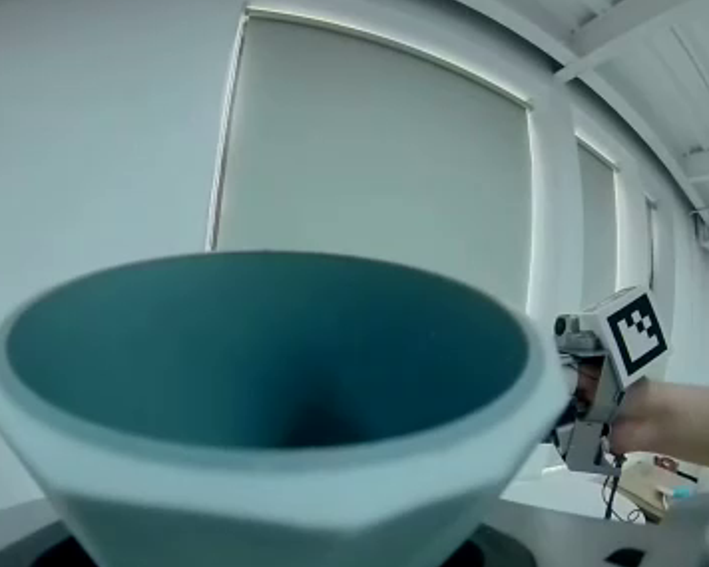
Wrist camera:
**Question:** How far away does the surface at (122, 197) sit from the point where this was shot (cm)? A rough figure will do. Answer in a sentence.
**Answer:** The z-distance from the camera to the surface at (122, 197) is 77 centimetres.

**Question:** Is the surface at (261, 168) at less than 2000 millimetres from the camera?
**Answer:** Yes.

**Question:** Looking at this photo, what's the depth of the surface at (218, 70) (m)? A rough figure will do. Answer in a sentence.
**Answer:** Looking through the camera, the surface at (218, 70) is about 0.92 metres away.

